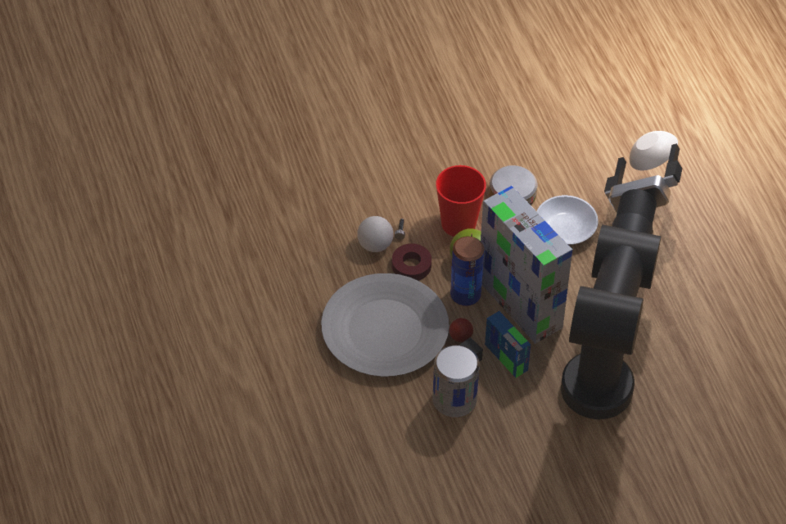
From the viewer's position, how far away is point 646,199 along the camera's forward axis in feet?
12.181

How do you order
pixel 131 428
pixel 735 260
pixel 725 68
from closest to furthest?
pixel 131 428 < pixel 735 260 < pixel 725 68

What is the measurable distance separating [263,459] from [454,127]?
2.611ft

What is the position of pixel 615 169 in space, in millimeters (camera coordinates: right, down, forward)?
(403, -167, 3961)

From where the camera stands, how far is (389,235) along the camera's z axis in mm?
3802

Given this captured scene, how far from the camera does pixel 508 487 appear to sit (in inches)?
139.48

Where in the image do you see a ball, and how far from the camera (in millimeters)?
(461, 330), 3689 millimeters

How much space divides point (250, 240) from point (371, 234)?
8.70 inches

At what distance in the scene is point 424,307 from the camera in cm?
375.2

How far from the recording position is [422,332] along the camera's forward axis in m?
3.727

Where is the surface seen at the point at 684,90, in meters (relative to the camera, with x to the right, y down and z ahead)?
(0.544, -0.320, 4.082)

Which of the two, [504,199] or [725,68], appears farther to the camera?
[725,68]

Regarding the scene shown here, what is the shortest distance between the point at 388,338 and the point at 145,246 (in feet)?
1.545

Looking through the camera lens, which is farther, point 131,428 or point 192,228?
point 192,228

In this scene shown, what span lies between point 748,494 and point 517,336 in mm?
458

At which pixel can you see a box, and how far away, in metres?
(525, 264), 3.605 metres

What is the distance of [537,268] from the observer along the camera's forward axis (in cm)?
357.3

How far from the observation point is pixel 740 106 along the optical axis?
4060 millimetres

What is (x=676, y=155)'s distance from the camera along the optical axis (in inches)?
149.17
